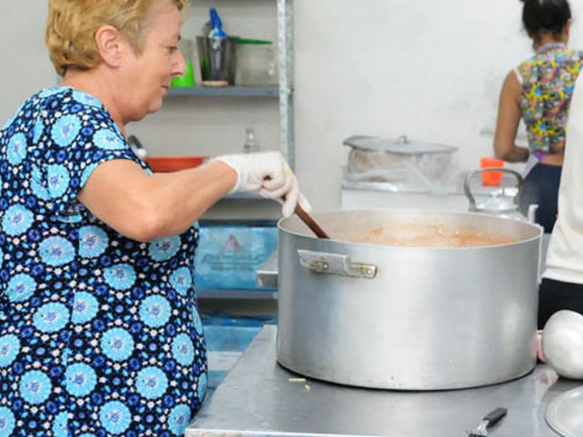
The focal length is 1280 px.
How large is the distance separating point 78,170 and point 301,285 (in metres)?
0.38

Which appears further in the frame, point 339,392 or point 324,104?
point 324,104

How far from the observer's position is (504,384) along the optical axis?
196 cm

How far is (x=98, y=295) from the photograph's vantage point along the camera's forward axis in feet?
5.94

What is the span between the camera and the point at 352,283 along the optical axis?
1.83m

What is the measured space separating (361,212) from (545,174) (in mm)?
2161

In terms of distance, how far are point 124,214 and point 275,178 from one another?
28 centimetres

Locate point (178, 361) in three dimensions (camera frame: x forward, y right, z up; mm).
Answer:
(1860, -164, -207)

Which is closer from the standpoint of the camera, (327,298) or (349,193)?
(327,298)

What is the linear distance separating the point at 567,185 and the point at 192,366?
39.7 inches

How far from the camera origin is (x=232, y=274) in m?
5.03

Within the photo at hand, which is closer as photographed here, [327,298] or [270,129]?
[327,298]

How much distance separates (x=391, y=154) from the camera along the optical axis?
4716mm

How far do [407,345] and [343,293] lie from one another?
0.12 meters

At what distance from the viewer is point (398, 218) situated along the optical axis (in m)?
2.20

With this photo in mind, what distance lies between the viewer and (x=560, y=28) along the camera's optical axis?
4.32m

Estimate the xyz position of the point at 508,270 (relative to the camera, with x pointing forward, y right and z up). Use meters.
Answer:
(1.85, 0.32, -0.08)

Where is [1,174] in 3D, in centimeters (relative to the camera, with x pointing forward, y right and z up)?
(181, -40, 6)

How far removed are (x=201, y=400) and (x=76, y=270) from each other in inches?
11.0

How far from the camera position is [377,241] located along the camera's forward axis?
86.1 inches

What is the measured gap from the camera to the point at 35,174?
1.77 meters
